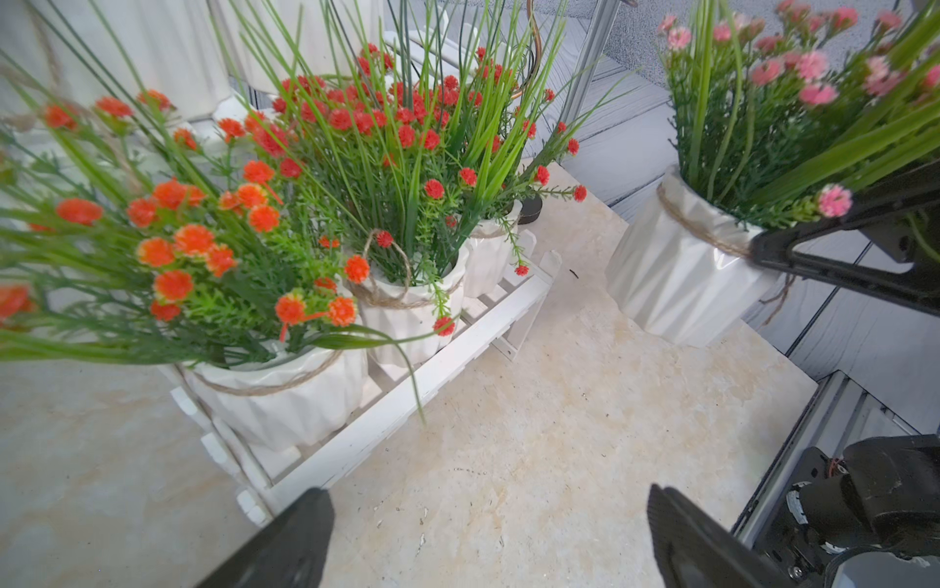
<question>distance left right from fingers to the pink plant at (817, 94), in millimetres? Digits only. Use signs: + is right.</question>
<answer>+156</answer>
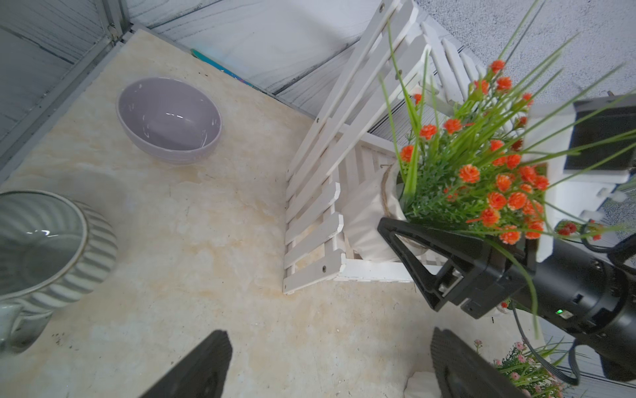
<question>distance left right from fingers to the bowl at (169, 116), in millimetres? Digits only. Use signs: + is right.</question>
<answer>-231</answer>
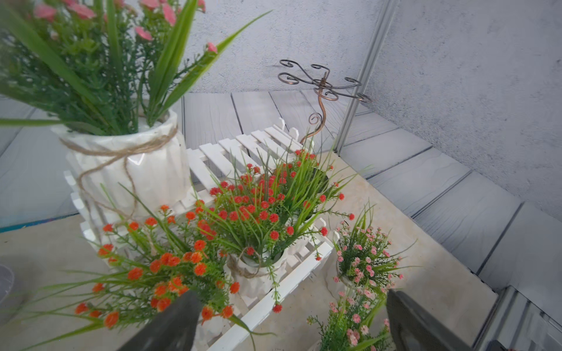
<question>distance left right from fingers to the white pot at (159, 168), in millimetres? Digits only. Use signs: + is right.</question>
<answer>-116</answer>
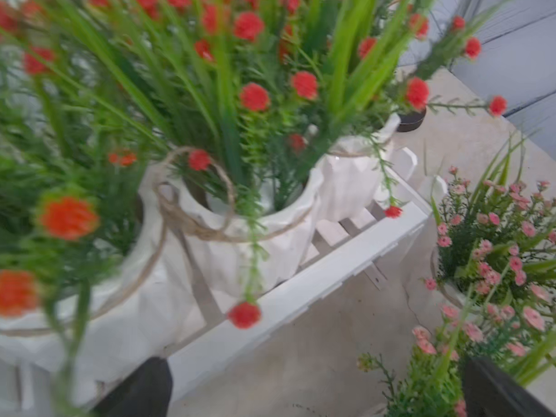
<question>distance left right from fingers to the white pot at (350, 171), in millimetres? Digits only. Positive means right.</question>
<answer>+31</answer>
